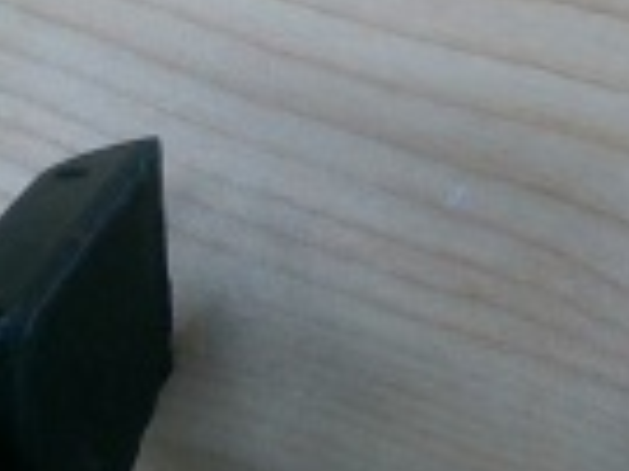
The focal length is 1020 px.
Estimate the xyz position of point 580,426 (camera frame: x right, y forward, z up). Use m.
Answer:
(0.027, 0.103, -0.019)

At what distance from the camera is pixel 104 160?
89 mm

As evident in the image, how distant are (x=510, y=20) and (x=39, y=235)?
0.237 ft

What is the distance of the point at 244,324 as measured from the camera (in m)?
0.111

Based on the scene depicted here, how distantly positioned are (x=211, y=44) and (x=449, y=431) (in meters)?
0.056

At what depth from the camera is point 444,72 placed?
123mm

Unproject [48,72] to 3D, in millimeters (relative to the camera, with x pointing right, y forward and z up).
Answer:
(-33, 126, 20)

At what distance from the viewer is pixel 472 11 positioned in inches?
4.98

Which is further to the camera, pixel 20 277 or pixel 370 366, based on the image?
pixel 370 366

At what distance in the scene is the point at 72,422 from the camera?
7.3cm

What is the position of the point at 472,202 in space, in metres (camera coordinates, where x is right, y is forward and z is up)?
(0.018, 0.115, 0.004)

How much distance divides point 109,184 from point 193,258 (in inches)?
1.22

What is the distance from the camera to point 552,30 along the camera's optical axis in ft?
0.409

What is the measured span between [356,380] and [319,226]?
0.060 feet

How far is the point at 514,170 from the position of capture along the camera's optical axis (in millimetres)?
117

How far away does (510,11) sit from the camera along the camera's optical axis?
0.126 metres

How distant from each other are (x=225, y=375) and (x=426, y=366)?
0.83 inches

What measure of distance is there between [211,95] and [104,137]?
0.014 meters

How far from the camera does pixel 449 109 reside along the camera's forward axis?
121 millimetres

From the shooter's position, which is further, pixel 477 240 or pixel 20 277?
pixel 477 240
